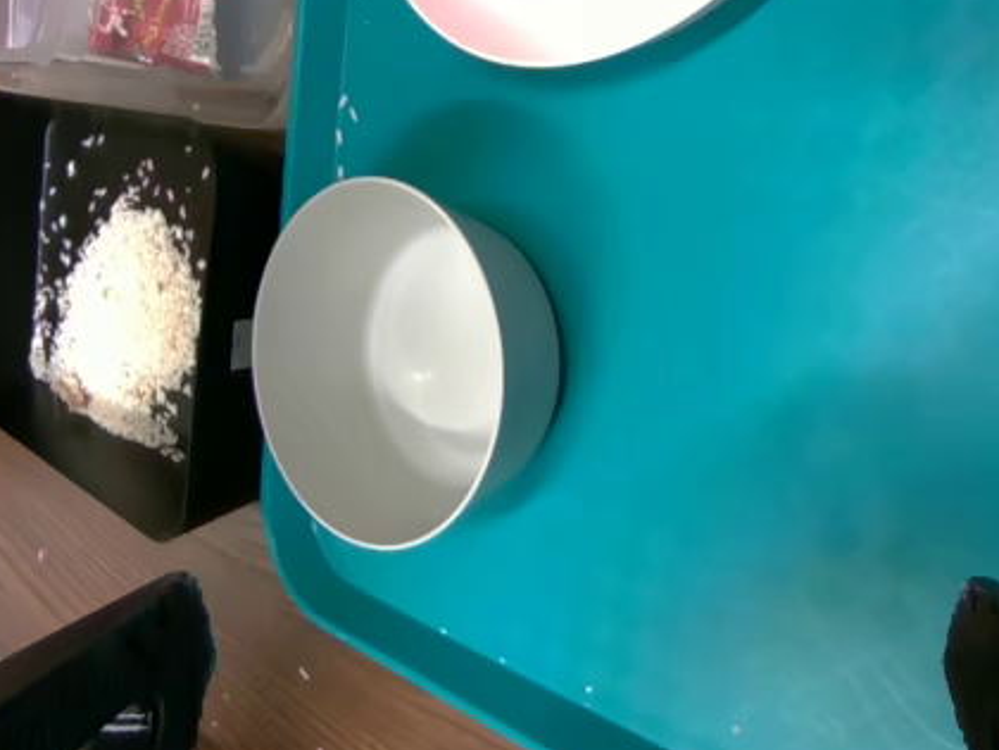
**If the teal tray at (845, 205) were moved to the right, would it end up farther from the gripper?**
Yes

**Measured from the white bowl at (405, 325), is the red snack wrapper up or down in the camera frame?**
Up

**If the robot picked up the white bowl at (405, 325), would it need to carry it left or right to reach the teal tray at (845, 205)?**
Right

